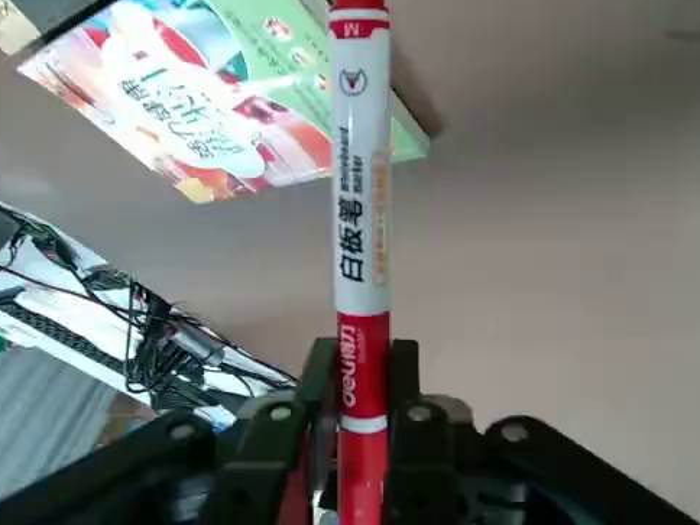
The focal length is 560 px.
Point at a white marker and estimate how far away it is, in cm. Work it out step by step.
Pixel: (360, 180)
Opposite edges: (334, 256), (387, 255)
Span in the image = sqrt((387 - 334)**2 + (256 - 255)**2) = 53 px
Physical span ~ 1.2 cm
Distance from the camera = focal length * physical span / span in the image = 560 * 1.2 / 53 = 12.7 cm
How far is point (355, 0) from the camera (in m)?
0.117
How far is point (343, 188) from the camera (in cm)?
12.6
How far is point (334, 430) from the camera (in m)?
0.133
